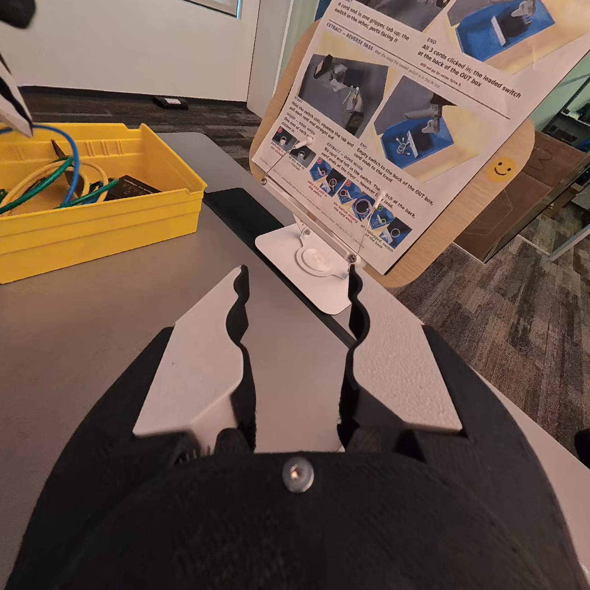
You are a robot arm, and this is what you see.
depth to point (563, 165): 175.8 cm
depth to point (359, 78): 32.7 cm
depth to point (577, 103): 442.3 cm
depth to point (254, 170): 43.9 cm
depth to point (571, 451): 131.7 cm
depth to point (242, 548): 4.3 cm
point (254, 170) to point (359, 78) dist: 19.8 cm
